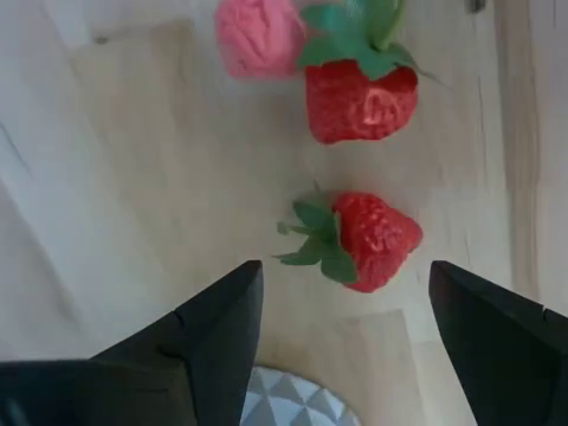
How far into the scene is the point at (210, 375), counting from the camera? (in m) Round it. 0.07 metres.
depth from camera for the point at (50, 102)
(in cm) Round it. 14 centimetres.
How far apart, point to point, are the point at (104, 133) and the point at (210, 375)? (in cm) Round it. 11 centimetres.
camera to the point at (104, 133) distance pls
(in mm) 142 millimetres.
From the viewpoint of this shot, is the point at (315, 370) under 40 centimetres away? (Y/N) Y.
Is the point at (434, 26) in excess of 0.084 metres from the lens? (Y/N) Y.
